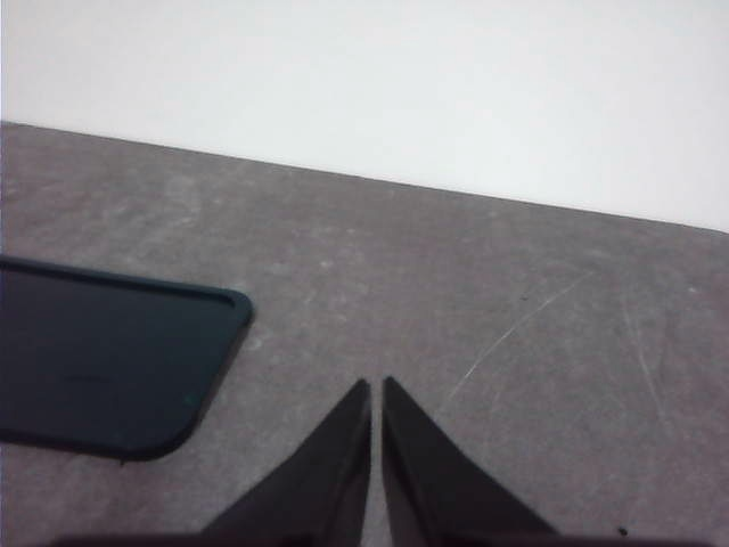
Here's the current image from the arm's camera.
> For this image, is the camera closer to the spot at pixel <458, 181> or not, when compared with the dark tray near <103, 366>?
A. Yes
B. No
B.
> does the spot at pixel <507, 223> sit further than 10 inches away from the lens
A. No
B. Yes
B.
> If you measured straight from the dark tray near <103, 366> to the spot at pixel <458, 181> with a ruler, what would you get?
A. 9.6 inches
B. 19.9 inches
B.
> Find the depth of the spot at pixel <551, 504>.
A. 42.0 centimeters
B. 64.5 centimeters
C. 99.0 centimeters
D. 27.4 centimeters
D.
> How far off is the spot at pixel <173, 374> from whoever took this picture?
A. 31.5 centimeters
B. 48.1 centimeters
A.
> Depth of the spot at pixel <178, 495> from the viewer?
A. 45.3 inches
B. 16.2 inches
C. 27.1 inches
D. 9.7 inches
D.
